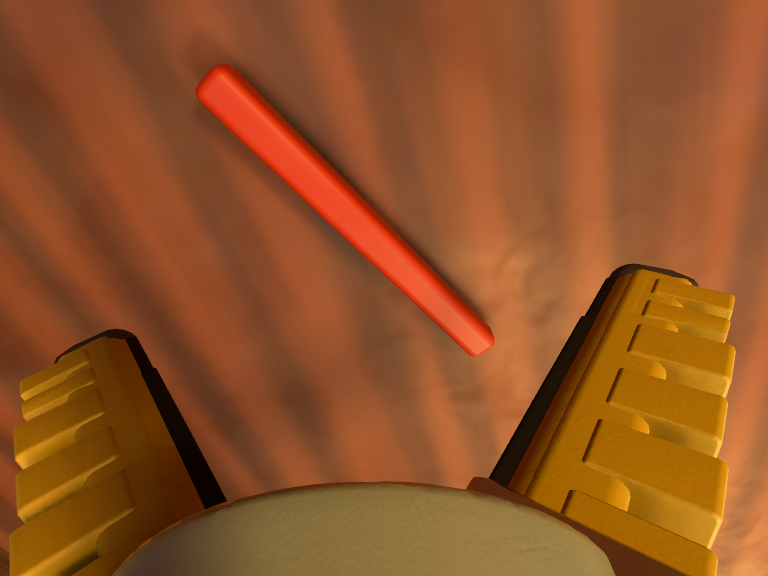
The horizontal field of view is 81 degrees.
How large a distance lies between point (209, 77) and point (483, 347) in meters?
0.14

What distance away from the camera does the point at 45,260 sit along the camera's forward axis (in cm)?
18.2

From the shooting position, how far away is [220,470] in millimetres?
254

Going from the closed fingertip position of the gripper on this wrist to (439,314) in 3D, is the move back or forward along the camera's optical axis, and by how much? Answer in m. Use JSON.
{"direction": "forward", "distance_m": 0.068}

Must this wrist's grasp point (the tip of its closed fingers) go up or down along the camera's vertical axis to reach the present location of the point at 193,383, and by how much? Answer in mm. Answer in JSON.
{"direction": "down", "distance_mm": 31}

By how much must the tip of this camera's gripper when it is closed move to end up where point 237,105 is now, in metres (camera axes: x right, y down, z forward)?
(-0.043, -0.072, 0.023)

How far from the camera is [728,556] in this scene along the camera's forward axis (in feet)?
1.06

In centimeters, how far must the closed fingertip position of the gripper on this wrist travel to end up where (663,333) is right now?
6.5

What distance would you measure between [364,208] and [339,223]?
0.01m

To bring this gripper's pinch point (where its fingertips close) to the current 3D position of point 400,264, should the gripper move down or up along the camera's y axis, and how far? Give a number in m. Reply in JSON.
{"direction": "up", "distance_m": 0.024}

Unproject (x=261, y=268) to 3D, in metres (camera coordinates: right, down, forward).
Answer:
(-0.051, -0.008, 0.187)

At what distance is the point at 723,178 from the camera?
6.82 inches

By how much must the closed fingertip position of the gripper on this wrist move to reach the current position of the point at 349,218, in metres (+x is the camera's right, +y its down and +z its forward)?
(-0.009, -0.040, 0.044)

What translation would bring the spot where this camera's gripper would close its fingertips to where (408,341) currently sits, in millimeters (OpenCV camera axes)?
(14, 10, 93)

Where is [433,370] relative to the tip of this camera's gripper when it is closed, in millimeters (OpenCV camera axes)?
(27, 25, 103)

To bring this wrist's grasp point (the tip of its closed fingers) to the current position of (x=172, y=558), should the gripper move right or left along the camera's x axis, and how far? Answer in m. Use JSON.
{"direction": "left", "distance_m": 0.017}

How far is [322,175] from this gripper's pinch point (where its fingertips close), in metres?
0.07

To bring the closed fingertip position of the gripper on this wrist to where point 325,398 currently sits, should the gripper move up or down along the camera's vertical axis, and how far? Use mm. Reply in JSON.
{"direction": "down", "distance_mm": 41}

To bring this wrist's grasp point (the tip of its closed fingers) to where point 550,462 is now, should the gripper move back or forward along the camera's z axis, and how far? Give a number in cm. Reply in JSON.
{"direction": "back", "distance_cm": 5.5}
